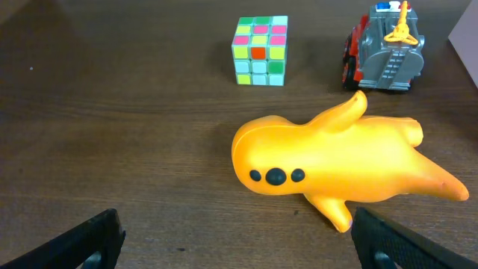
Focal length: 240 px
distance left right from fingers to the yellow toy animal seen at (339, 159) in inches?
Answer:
Right: 2.7 in
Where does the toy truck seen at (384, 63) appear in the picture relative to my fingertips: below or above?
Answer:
Above
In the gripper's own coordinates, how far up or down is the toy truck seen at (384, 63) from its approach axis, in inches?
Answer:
Up: 1.4 in
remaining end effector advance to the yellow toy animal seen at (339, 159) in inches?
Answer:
2.7 in
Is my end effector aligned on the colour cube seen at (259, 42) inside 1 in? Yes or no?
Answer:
No
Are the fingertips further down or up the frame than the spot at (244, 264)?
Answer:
Up
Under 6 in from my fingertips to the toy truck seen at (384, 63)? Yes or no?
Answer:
No
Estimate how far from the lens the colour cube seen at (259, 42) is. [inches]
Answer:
9.9 in
